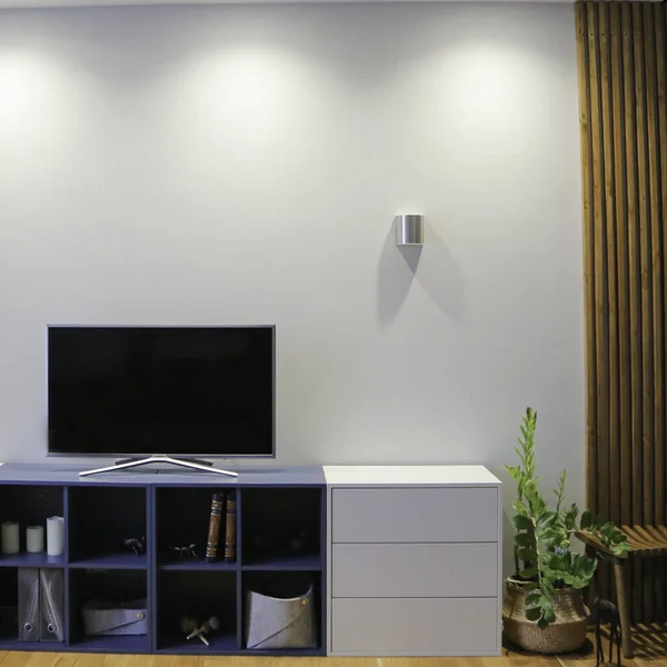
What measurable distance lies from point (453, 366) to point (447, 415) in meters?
0.22

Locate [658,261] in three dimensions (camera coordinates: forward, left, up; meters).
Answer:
(3.69, -1.42, 0.31)

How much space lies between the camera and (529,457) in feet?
11.4

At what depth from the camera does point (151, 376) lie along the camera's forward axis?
3.54m

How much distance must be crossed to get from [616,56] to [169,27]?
1.96 metres

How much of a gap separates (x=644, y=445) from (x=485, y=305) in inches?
36.5

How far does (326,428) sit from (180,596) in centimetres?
97

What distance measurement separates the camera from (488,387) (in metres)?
3.73

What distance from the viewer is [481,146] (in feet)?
12.2

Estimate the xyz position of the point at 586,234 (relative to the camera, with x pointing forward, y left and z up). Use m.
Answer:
(3.70, -1.10, 0.43)

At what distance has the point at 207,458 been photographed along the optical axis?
12.0ft

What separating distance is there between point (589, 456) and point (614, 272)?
0.81 m

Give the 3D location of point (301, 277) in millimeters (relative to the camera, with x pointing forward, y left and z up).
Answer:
(3721, 139, 247)

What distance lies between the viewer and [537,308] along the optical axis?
3.73m

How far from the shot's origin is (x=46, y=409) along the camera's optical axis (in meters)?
3.75

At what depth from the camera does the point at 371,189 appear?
3717 mm

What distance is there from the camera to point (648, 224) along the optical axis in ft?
12.1

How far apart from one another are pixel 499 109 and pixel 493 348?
1.05m
